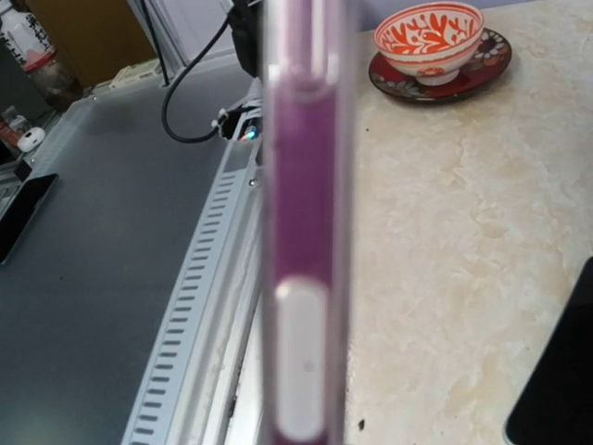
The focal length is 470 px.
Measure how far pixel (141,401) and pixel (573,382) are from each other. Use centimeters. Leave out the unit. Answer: 30.4
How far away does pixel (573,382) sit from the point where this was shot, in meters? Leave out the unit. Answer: 0.245
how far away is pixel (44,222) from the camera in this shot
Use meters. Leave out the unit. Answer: 0.589
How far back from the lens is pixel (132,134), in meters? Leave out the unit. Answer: 0.663
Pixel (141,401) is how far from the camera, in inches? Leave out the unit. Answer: 13.7
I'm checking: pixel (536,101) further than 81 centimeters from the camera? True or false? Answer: false
